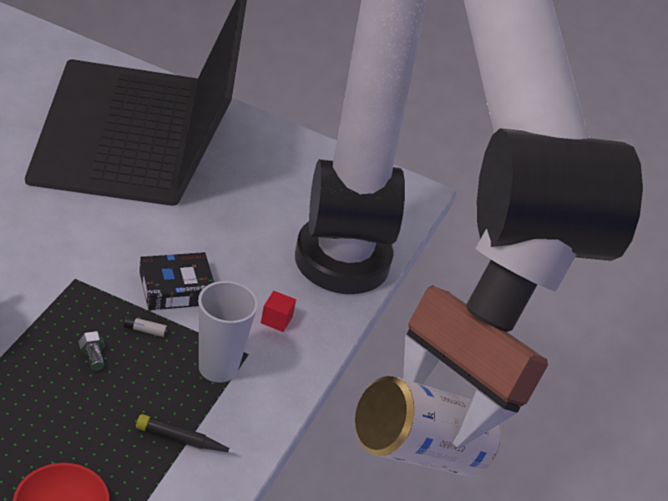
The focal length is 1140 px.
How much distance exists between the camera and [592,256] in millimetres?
940

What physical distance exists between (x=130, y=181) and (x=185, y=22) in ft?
6.44

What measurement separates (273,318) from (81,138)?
1.417 ft

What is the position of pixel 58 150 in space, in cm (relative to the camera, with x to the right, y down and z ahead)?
(-38.6, -14.0, 159.8)

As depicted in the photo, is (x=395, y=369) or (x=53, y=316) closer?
(x=53, y=316)

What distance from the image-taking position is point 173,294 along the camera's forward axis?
1405mm

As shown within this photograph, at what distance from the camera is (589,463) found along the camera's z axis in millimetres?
2407

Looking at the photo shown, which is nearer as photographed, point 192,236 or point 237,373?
point 237,373

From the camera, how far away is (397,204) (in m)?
1.43

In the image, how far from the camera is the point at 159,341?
1377 millimetres

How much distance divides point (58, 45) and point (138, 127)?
0.839ft

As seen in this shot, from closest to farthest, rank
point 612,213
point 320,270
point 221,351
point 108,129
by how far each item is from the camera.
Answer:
point 612,213, point 221,351, point 320,270, point 108,129

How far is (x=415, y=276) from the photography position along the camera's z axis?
9.038 ft

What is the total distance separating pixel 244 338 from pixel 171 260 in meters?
0.20

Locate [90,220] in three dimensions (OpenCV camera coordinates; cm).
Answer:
(-32.5, -4.1, 152.0)

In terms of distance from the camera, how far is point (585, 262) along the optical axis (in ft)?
9.53

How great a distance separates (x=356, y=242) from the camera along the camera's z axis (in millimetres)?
1468
